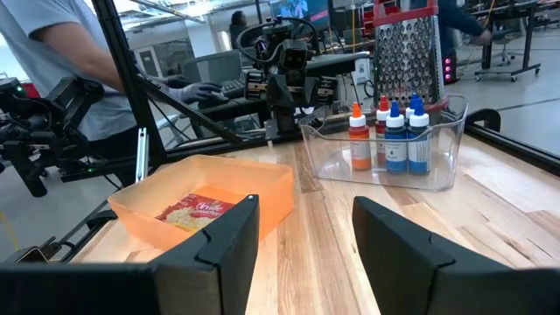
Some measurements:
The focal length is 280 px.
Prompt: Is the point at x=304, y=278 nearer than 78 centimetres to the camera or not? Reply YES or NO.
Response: YES.

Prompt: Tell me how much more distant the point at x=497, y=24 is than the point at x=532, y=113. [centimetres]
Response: 132.2 centimetres.

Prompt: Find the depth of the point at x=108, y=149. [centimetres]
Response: 88.3 centimetres.

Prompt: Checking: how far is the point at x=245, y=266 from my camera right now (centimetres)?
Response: 8.4 centimetres.

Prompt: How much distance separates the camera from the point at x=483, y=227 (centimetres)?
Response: 34.0 centimetres.

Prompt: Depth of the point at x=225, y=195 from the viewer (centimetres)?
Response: 53.6 centimetres.

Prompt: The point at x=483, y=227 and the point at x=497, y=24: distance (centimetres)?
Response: 540.7 centimetres.

